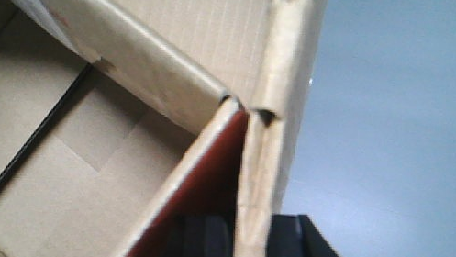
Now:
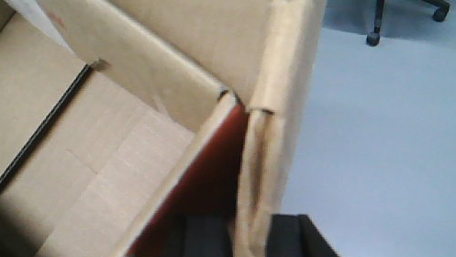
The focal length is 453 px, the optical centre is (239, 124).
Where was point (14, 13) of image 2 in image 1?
[17, 10]
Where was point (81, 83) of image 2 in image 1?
[83, 82]
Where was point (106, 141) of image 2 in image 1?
[109, 140]
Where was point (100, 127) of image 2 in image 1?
[102, 126]
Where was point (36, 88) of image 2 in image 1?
[38, 88]
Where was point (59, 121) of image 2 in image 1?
[61, 120]
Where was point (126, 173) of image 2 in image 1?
[128, 172]
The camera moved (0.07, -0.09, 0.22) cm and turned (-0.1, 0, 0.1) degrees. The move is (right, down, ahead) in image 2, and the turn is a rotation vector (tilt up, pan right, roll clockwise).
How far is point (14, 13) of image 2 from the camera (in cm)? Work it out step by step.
In image 1: (17, 10)
Lens distortion: small
Corrected for the turn = (17, 10) rotated by (0.1, 0, -0.1) degrees = (17, 10)
Parallax in x = 17 - 14 = 3 px, too small to triangulate
Depth ≈ 33.3 cm
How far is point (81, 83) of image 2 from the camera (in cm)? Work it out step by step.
In image 1: (83, 82)
Lens distortion: small
Corrected for the turn = (83, 82) rotated by (0.1, 0, -0.1) degrees = (83, 81)
Parallax in x = 83 - 81 = 2 px, too small to triangulate
Depth ≈ 30.3 cm
